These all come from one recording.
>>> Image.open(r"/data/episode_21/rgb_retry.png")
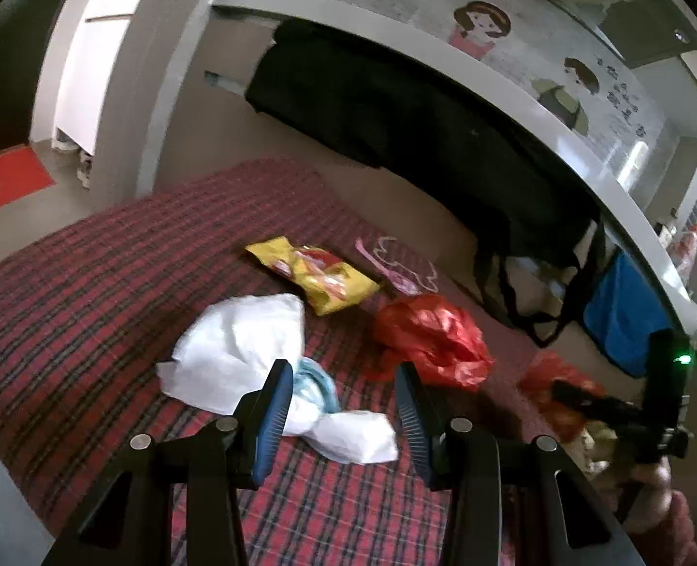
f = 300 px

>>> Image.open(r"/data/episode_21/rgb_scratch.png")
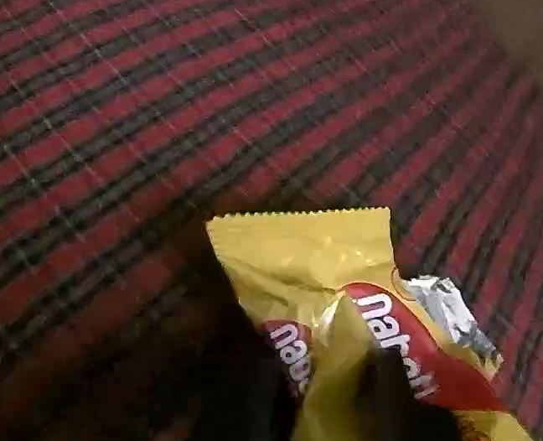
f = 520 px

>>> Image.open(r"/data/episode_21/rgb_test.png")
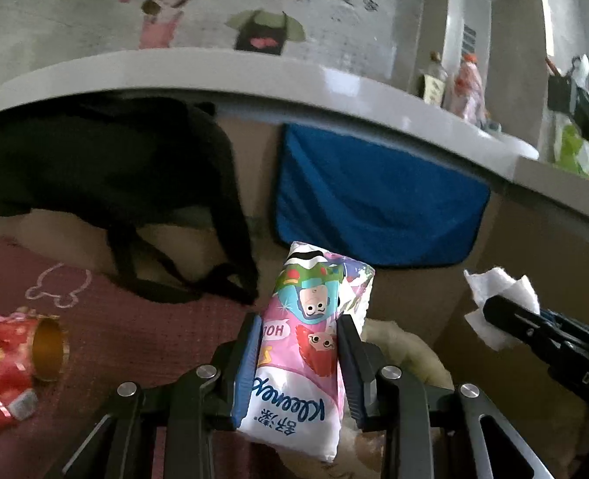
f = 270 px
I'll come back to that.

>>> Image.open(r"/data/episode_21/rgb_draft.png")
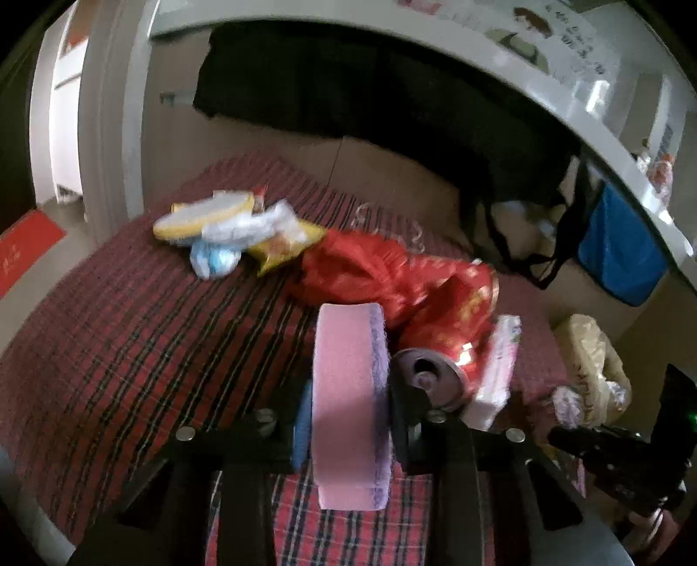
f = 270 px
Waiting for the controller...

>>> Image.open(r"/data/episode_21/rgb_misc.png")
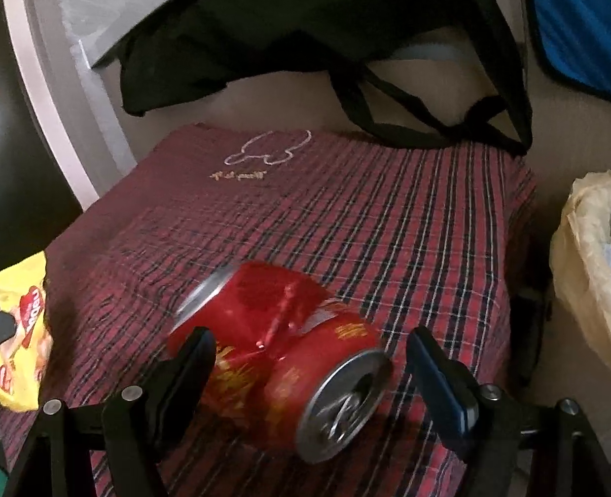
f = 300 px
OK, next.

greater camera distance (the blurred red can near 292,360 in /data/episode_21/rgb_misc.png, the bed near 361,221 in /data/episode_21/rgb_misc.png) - the bed
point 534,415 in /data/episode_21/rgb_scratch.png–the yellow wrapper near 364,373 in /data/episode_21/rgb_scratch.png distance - 3.1 in
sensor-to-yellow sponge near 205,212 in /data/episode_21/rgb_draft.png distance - 8.1 in
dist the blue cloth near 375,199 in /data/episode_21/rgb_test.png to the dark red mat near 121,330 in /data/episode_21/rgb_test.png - 14.9 in
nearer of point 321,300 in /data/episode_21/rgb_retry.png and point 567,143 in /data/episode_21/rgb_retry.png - point 321,300 in /data/episode_21/rgb_retry.png
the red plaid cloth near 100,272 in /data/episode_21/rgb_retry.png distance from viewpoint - 6.6 in
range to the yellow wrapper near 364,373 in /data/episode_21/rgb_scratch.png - 4.1 in
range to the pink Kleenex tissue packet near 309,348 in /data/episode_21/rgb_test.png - 4.3 in
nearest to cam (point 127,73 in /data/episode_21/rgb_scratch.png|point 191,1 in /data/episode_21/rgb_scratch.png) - point 127,73 in /data/episode_21/rgb_scratch.png
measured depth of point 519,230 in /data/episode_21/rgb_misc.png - 9.9 in
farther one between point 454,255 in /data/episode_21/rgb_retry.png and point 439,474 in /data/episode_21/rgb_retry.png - point 454,255 in /data/episode_21/rgb_retry.png
